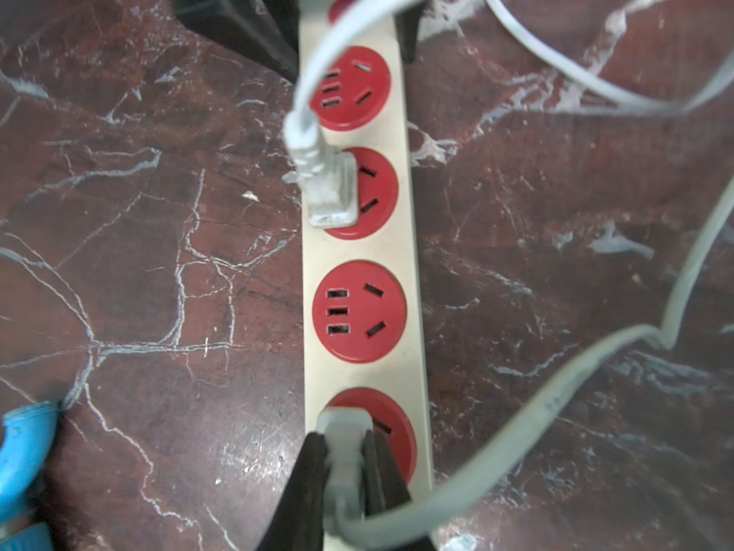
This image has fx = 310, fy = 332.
- Which lies at a shorter distance from the camera: the point at (x=477, y=402) or the point at (x=96, y=47)?
- The point at (x=477, y=402).
- Where along the depth axis is the point at (x=551, y=395), counting from the camera? Roughly is fine.
- 14 cm.
- Find the distance between the point at (x=197, y=98) and the camera. Roughly is fine.
- 18 cm.
- Distance from the point at (x=551, y=395) to the point at (x=197, y=98)? Roughly is fine.
- 24 cm.
- How far does the point at (x=648, y=54) lie from the point of view of this shot? Roughly is fine.
- 16 cm.
- What's the camera's distance to the point at (x=90, y=273)? Roughly is fine.
- 17 cm.
- The point at (x=60, y=196) is how far from the camera? Roughly is fine.
- 18 cm.
- How far is the point at (x=477, y=402) away from the point at (x=90, y=273)? Roughly is fine.
- 22 cm.
